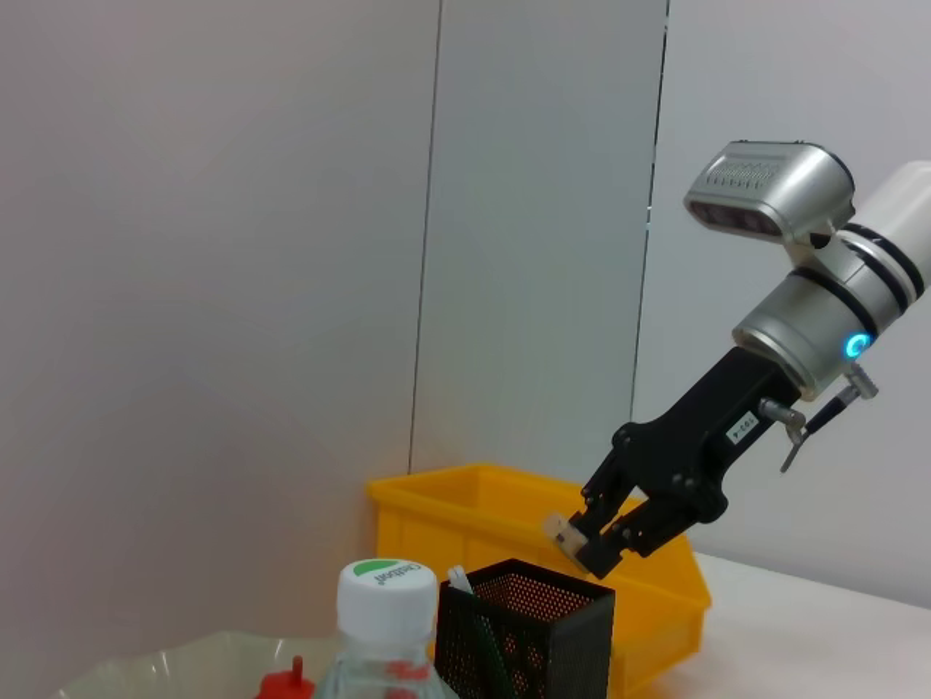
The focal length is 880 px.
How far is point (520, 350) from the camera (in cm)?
82.4
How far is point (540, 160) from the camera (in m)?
0.819
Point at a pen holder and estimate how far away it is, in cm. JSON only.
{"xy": [528, 637], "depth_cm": 44.5}
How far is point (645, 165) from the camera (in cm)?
99.8
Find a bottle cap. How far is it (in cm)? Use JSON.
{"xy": [386, 600], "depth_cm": 27.3}
